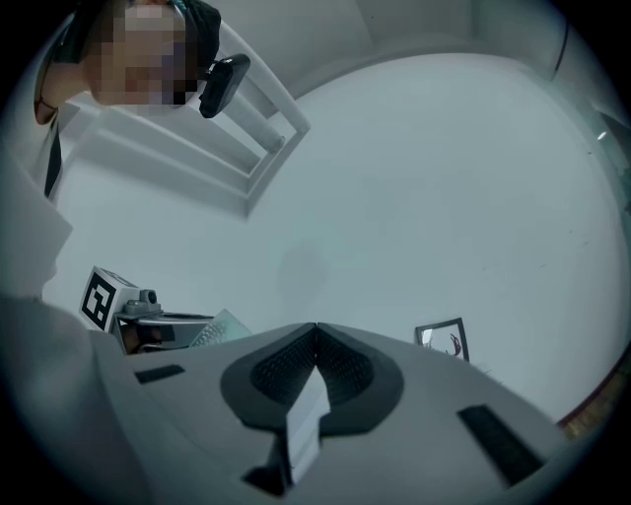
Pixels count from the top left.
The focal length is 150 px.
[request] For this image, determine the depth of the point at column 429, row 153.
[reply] 42.2 cm.
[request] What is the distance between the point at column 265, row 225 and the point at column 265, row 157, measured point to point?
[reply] 52.2 cm.
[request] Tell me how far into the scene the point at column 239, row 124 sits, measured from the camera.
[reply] 62.5 cm.
